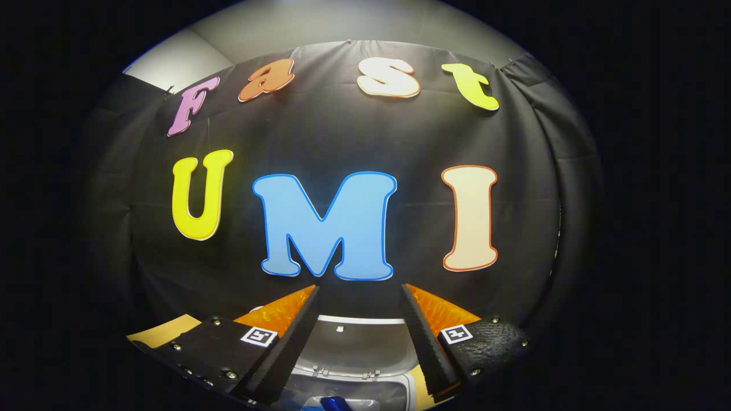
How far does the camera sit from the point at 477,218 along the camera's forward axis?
0.39 meters

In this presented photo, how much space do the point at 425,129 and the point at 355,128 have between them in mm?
175

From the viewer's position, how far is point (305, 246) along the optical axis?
390mm

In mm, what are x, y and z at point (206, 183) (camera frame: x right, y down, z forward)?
(-454, -76, 374)

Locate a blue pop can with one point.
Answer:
[333,404]

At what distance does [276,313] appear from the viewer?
0.287ft

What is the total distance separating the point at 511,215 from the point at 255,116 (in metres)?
0.79

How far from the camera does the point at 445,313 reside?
0.09 m

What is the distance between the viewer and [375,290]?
1.269 feet

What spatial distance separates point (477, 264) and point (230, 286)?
681 millimetres

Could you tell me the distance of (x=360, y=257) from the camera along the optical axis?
390 mm

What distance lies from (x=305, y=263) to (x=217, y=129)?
0.55 meters

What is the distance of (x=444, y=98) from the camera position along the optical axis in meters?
0.43

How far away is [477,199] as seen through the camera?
0.40 meters

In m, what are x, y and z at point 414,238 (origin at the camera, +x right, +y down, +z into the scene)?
(0.111, 0.082, 0.394)

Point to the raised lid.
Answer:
(356, 344)
